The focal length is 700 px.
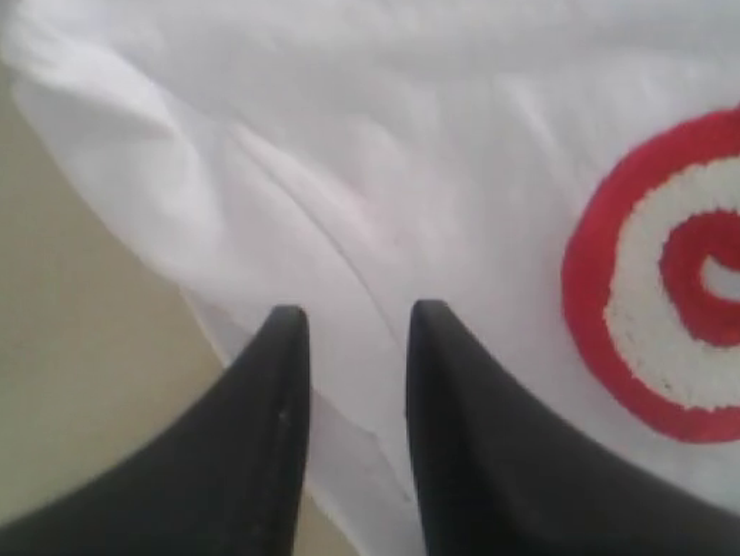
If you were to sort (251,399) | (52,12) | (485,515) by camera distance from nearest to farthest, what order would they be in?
(485,515)
(251,399)
(52,12)

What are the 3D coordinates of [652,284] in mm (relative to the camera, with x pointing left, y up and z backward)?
(-89, -2, -226)

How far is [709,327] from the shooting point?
22.9cm

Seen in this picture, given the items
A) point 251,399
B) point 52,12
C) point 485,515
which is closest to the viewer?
point 485,515

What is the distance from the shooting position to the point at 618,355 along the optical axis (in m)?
0.232

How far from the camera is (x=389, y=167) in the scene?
0.714 ft

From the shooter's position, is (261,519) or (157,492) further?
(261,519)

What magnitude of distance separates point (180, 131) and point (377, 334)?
3.52 inches

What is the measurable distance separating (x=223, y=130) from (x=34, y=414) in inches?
4.53

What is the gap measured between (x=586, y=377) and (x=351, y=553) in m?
0.100

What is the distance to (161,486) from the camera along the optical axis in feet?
0.231

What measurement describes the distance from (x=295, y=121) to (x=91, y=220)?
0.236 feet

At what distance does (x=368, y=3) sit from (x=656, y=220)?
11.1cm

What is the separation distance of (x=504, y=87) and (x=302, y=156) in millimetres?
65

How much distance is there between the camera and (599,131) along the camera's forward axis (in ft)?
0.707

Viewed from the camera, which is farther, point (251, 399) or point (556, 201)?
point (556, 201)

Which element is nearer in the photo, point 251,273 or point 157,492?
point 157,492

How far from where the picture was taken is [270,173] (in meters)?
0.215

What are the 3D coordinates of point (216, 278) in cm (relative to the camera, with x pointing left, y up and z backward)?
(4.9, 0.0, -22.2)

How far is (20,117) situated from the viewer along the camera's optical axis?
0.211 m

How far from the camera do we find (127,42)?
0.205 m

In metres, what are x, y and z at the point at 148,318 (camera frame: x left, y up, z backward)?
(0.072, -0.013, -0.228)

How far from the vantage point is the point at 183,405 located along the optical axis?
0.772 feet
